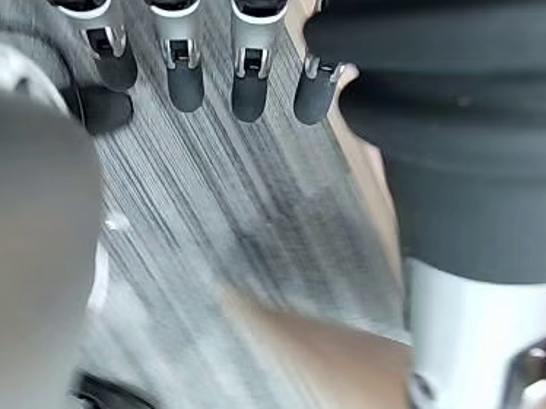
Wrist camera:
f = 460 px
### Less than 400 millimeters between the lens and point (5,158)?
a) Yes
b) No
a)

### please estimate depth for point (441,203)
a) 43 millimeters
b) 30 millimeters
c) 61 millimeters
c)

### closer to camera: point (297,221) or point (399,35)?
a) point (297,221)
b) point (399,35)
b)

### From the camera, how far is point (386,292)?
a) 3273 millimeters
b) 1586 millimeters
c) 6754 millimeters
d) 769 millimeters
d)

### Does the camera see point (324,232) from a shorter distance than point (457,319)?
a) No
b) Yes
a)

